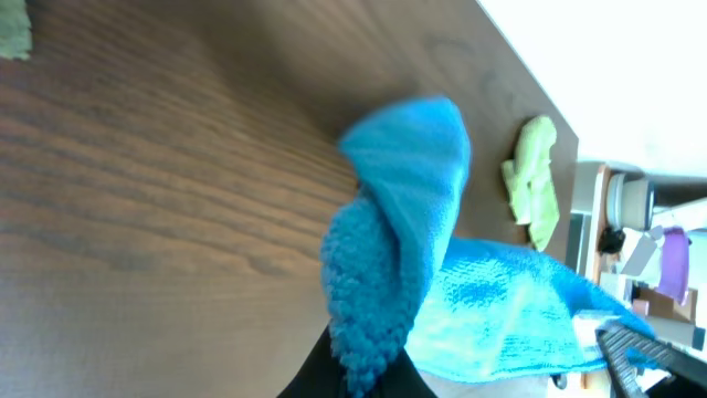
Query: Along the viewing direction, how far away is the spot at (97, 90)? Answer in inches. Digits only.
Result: 6.9
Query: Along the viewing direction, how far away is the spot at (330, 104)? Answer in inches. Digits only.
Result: 11.2
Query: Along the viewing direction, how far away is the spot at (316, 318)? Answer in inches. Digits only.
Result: 11.5
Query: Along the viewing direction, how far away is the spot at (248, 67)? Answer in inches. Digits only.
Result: 9.1
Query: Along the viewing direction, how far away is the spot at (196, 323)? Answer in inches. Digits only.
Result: 8.7
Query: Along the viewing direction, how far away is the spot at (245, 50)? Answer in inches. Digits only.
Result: 9.0
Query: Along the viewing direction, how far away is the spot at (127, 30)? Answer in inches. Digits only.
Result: 7.1
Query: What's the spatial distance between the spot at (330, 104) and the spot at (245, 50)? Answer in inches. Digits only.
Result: 3.1
